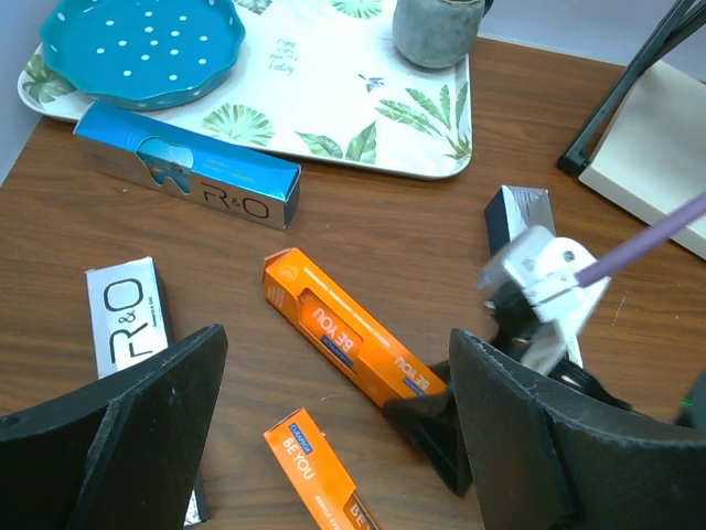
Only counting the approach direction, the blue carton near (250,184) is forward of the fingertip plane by 20.7 centimeters.
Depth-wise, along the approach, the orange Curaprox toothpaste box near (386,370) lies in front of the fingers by 7.1 centimeters.
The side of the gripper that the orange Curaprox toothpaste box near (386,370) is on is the right.
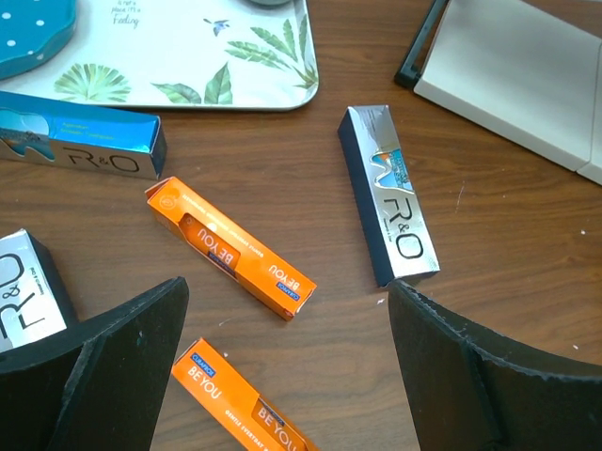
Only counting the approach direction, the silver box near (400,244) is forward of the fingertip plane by 13.1 centimeters.
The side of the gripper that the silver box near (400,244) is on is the right.
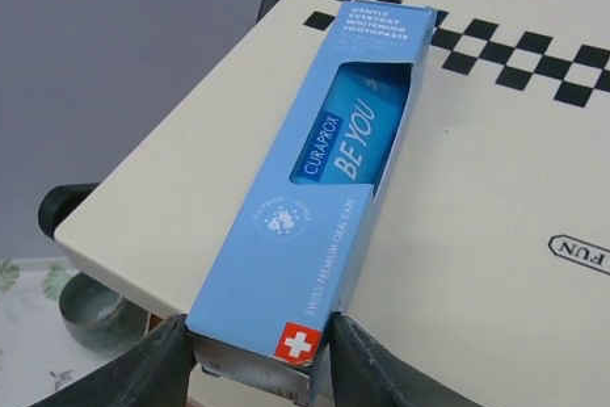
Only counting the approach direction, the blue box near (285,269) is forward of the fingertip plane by 1.2 centimeters.
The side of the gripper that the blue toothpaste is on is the right.
